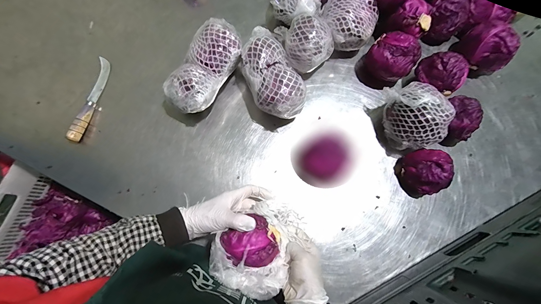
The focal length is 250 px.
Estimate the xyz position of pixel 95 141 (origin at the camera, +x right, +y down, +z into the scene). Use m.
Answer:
(-0.396, -0.025, 0.563)

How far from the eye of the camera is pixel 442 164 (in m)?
0.469

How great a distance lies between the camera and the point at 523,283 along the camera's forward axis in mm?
330

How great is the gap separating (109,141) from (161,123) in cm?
12.1

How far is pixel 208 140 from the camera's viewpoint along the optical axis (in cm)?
56.2

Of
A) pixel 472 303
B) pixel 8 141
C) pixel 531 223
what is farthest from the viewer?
pixel 8 141

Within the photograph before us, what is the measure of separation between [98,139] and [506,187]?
2.976 ft

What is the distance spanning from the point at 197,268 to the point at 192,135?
305 millimetres

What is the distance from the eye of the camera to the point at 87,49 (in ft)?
2.013

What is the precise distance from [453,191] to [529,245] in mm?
159

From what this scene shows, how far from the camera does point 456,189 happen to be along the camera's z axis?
540 millimetres

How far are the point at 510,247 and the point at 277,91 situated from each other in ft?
1.556

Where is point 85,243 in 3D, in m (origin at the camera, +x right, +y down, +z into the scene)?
(-0.249, 0.123, 0.335)

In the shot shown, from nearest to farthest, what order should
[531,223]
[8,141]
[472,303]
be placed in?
[472,303]
[531,223]
[8,141]

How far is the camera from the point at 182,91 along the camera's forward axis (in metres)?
0.489

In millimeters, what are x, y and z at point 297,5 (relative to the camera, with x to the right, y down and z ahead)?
(59, -320, 542)

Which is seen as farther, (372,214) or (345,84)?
(345,84)

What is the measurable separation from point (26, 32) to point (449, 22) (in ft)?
3.316

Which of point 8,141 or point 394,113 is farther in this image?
point 8,141

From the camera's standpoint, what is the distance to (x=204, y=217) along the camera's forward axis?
1.306 ft

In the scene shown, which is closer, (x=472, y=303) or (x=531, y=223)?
(x=472, y=303)

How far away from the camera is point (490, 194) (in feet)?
1.769

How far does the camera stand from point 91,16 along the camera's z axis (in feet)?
2.061
